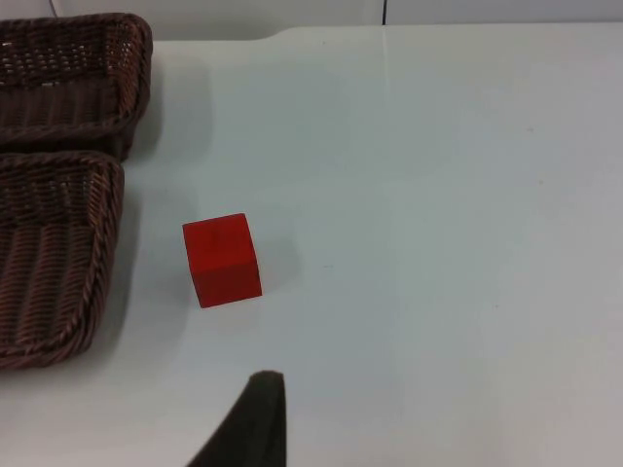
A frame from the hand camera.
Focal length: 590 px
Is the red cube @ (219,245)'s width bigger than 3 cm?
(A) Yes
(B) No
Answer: (A)
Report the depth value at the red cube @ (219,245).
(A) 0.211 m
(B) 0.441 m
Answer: (B)
